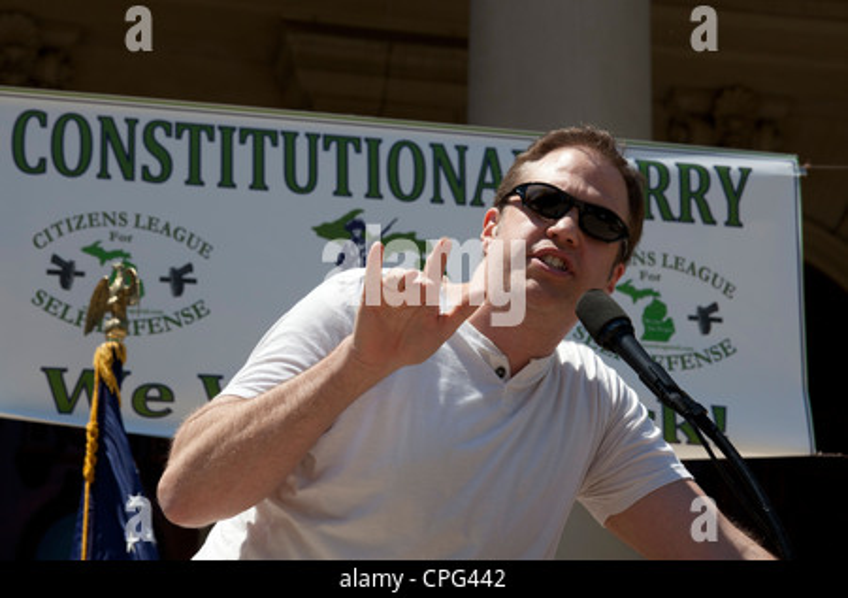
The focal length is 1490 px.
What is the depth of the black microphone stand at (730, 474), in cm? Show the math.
Edge pixels: (658, 383), (791, 556)
True span ≈ 30.5 cm
Apparent span = √((791 - 658)² + (556 - 383)²) = 218 px
Distance = focal length × true span / apparent span = 1490 × 30.5 / 218 = 208.5 cm
